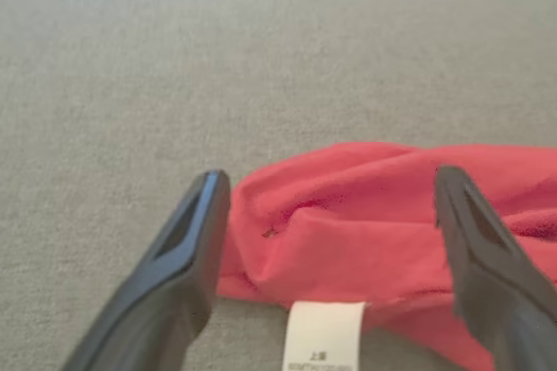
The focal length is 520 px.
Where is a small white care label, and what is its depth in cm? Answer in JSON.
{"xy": [321, 370], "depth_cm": 15.4}
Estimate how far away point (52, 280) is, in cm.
18.0
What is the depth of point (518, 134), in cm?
25.9
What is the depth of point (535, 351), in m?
0.066
